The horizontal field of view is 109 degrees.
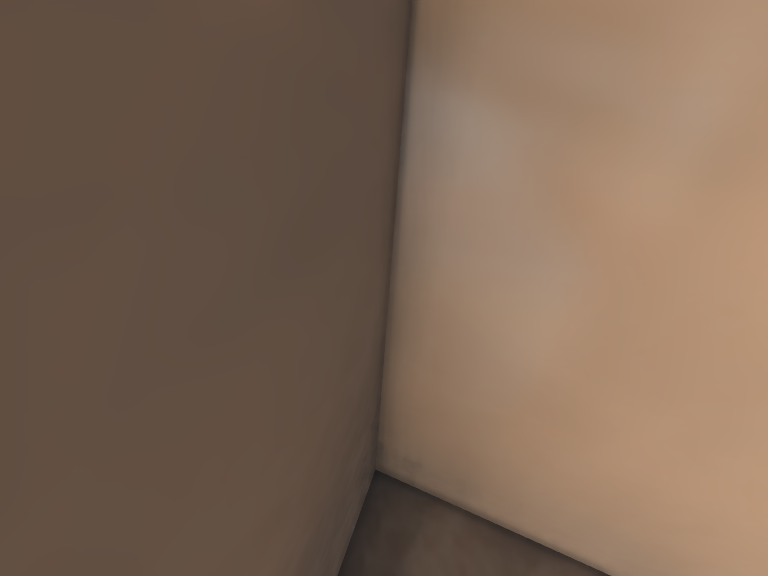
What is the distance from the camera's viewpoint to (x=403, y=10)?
0.147 meters

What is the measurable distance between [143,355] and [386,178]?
0.164 metres

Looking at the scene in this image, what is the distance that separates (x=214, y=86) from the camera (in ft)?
0.210

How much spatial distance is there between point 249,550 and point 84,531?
10.7cm

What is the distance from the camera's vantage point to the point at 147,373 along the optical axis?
0.217 ft

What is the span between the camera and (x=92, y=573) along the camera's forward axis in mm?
66

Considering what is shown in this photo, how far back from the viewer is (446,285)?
0.819ft

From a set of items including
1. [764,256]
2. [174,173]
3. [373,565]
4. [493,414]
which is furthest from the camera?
[373,565]

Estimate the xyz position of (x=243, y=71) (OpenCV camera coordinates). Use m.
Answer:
(-0.036, -0.055, 0.070)

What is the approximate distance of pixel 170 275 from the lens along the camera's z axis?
0.065m

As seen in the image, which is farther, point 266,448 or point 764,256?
point 764,256

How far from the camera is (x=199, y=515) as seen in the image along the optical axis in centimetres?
9.6

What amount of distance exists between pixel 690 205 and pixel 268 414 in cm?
25.6

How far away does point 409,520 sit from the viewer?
485 mm

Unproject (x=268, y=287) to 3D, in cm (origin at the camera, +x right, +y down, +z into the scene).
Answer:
(-4.2, 0.0, 10.0)

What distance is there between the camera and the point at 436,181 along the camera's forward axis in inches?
7.99

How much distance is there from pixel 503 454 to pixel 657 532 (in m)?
0.198

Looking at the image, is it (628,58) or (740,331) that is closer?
(628,58)

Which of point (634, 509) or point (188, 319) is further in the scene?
point (634, 509)

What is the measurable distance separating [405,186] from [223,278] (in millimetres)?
166

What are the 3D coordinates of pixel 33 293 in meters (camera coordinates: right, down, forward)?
(-0.057, 0.001, 0.045)

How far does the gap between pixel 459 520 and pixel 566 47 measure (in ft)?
2.107

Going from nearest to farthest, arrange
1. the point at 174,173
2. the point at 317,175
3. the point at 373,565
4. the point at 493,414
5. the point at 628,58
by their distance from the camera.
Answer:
the point at 174,173, the point at 317,175, the point at 628,58, the point at 493,414, the point at 373,565
